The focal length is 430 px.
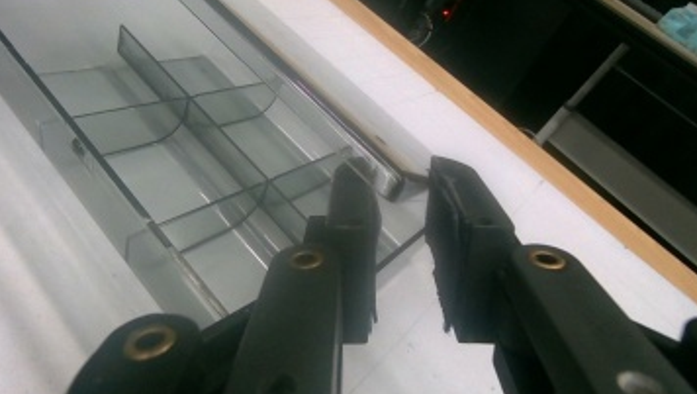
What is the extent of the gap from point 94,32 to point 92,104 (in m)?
0.061

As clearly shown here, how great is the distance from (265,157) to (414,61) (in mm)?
280

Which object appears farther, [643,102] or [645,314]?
[643,102]

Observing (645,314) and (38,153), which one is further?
(645,314)

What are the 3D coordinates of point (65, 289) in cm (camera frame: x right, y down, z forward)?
(-9.5, 3.1, 14.7)

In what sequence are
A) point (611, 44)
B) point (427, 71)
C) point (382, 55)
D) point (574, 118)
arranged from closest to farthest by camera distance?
point (382, 55) → point (427, 71) → point (611, 44) → point (574, 118)

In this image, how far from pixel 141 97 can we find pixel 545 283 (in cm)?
22.0

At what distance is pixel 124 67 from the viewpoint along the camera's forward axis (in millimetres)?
231

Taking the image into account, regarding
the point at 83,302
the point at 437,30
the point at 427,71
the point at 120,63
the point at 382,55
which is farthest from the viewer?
the point at 437,30

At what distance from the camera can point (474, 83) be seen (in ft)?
5.584

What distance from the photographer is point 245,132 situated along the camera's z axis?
234 millimetres

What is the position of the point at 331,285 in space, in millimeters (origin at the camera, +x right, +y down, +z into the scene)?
(-2, 13, 62)

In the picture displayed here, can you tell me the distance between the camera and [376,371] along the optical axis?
17.1 cm

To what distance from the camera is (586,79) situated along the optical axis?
1379 mm

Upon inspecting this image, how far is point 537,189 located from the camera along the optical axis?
12.91 inches

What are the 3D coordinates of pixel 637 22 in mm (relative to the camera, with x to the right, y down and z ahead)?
(603, -363, 842)

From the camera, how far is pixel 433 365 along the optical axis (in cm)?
18.3

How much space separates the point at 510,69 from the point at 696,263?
35.98 inches

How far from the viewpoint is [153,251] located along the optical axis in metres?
0.129

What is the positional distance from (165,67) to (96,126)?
2.49 inches

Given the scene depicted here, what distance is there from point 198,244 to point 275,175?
0.058m

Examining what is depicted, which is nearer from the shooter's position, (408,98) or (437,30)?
(408,98)

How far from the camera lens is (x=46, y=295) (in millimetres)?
144
